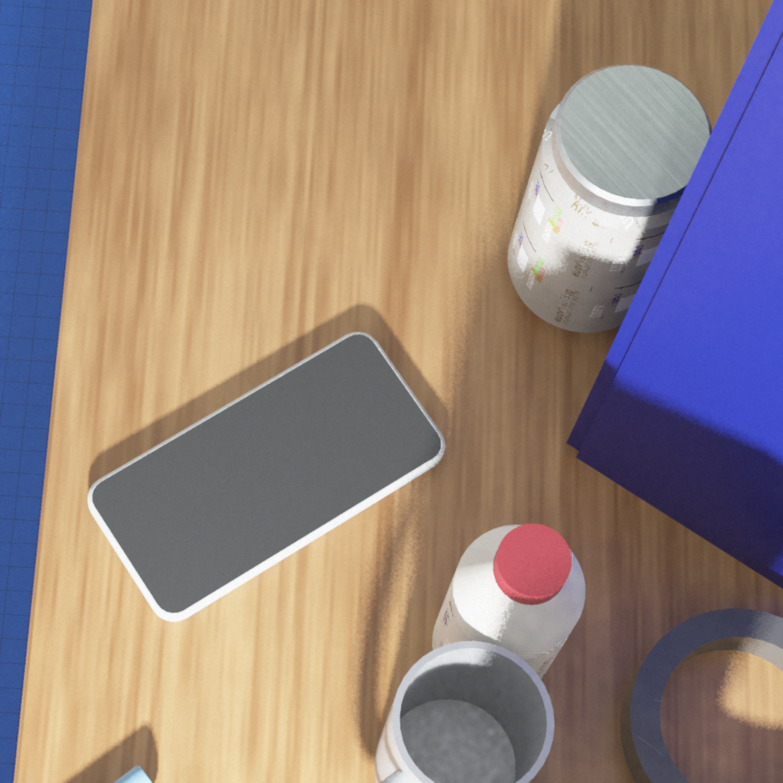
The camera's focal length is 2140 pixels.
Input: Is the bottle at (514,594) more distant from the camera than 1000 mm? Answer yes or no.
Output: no
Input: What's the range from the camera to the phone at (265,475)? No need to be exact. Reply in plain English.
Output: Relative to the camera, the phone at (265,475) sits at a depth of 983 mm.
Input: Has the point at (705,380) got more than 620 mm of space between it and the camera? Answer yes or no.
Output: yes
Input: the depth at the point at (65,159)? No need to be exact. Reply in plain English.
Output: The distance from the camera to the point at (65,159) is 1862 mm.
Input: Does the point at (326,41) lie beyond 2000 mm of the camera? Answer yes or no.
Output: no
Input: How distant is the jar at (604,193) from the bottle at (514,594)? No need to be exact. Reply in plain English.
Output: Going straight from the bottle at (514,594) to the jar at (604,193) covers 177 mm.
